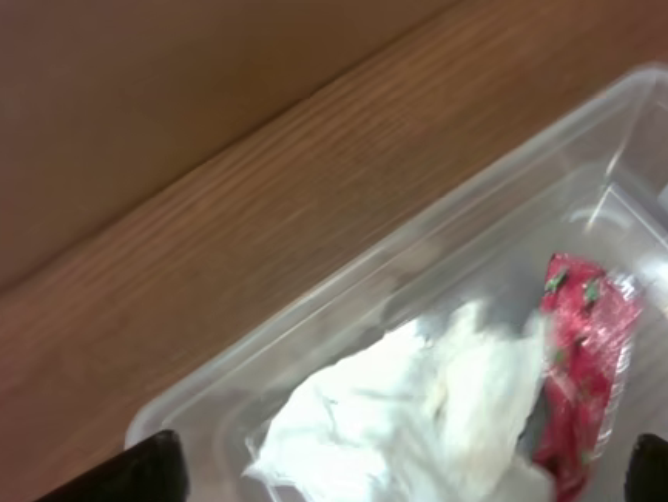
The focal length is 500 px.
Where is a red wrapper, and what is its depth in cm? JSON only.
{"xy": [585, 363], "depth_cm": 29.1}
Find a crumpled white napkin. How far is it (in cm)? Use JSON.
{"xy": [425, 417], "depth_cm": 29.1}
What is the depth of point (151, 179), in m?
0.372
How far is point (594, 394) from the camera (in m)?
0.291
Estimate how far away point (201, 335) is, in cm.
34.6
